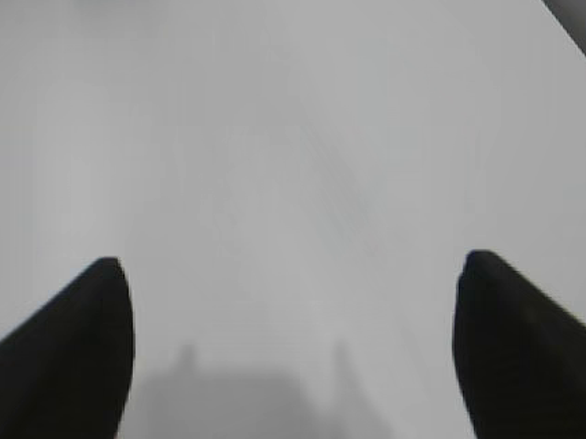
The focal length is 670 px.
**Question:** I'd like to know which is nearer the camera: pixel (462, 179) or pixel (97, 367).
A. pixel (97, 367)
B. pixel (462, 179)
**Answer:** A.

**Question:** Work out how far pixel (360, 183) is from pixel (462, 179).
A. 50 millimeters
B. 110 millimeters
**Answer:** A.

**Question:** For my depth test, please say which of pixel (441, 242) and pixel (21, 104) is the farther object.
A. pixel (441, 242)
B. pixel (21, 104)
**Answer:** B.

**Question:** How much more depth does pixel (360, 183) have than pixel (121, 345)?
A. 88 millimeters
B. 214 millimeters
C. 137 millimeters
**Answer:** B.

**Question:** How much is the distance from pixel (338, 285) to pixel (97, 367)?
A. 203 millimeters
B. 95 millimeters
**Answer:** A.

